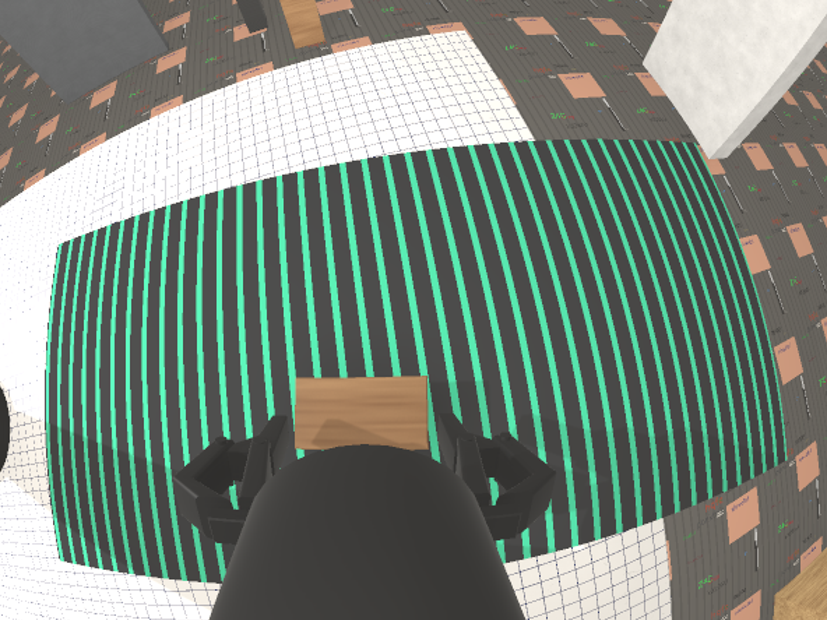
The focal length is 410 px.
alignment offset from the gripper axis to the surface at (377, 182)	Right 0.01m and up 0.12m
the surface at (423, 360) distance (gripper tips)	0.06m
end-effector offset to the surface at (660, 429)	Right 0.17m, down 0.02m and forward 0.01m
